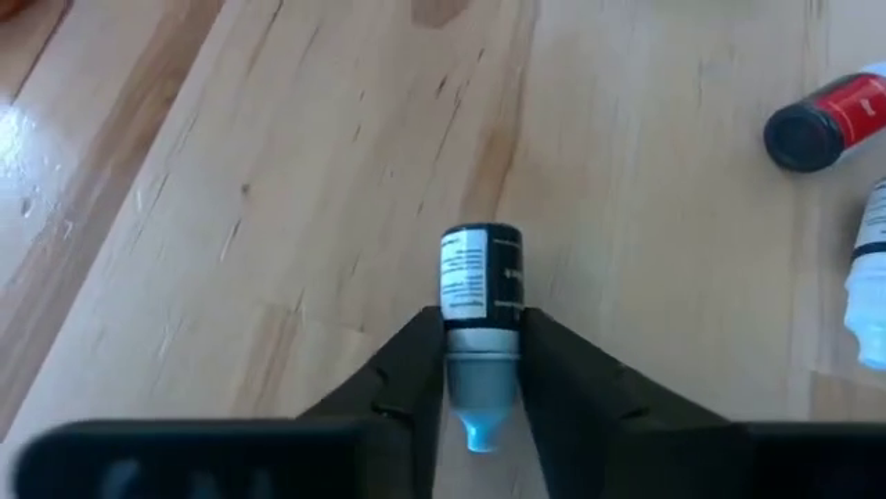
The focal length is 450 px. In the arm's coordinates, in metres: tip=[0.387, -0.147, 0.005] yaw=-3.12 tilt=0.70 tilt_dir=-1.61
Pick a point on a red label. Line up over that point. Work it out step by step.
Red label: pixel (853, 103)
Where the gripper would land: (487, 332)
Offset right in the picture ≈ 0.094 m
Offset up in the picture ≈ 0.057 m
Picture right, in the arm's axes = (cos(yaw), sin(yaw)) = (cos(-3.12), sin(-3.12)) = (-1.000, -0.022)
Picture up, in the arm's axes = (-sin(yaw), cos(yaw)) = (0.022, -1.000)
Move = offset right × picture right + offset up × picture up = 0.094 × (-1.000, -0.022) + 0.057 × (0.022, -1.000) = (-0.093, -0.059) m
New position = tip + move = (0.387, -0.147) + (-0.093, -0.059) = (0.294, -0.206) m
Length of the move = √((-0.093)² + (-0.059)²) = 0.110 m
Already lined up (within 0.02 m)? 0.110 ≥ 0.02, so no
